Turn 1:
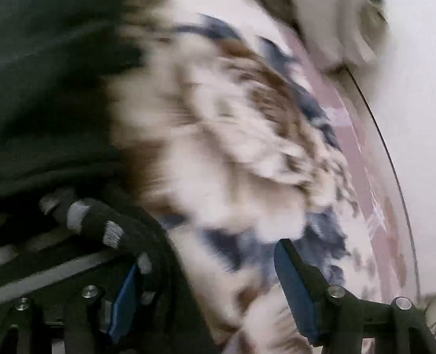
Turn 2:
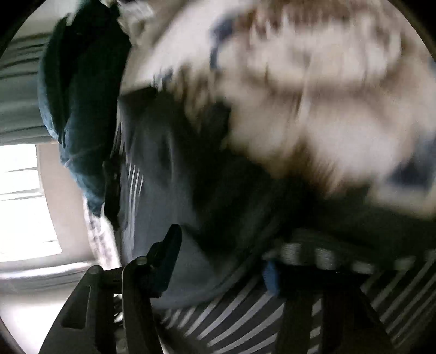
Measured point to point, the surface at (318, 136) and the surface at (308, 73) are 0.04 meters apart.
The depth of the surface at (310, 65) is 0.07 meters.
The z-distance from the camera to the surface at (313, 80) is 0.07 meters.
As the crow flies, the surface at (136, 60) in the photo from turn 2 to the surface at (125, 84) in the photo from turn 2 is 0.07 meters.
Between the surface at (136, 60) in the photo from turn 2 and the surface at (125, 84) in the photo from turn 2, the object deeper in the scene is the surface at (125, 84) in the photo from turn 2.
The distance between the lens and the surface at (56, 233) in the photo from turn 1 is 0.09 meters.
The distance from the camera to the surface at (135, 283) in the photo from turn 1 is 0.08 meters.
